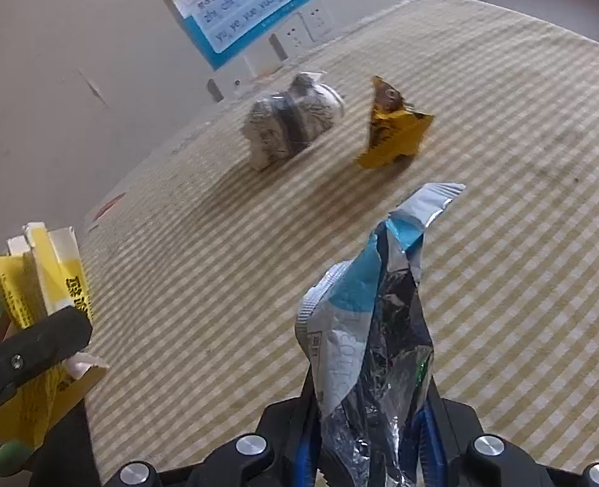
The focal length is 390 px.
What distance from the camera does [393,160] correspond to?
24.6 centimetres

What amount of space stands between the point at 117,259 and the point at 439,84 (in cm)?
31.4

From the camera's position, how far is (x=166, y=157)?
0.400 metres

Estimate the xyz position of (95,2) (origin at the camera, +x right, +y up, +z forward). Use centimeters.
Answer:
(-34.3, 38.6, 46.1)

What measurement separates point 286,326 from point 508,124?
0.196m

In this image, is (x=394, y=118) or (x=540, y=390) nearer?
(x=540, y=390)

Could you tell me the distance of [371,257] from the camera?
90mm

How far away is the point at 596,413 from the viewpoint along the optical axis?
113mm

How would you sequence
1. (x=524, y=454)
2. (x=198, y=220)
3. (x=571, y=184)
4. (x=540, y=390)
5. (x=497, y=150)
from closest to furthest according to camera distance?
(x=524, y=454) < (x=540, y=390) < (x=571, y=184) < (x=497, y=150) < (x=198, y=220)

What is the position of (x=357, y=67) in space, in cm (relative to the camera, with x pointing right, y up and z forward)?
(5.0, 17.0, 33.9)

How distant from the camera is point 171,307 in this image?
26.0cm

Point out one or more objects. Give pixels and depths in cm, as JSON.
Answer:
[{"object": "crumpled silver-blue foil wrapper", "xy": [372, 377], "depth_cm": 8.0}]

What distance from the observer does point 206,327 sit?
236mm

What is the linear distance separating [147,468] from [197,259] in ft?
0.702

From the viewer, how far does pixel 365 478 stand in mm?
78

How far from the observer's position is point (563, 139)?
198 mm

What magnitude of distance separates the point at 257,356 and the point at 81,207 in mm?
522

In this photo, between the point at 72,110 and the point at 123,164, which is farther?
the point at 123,164
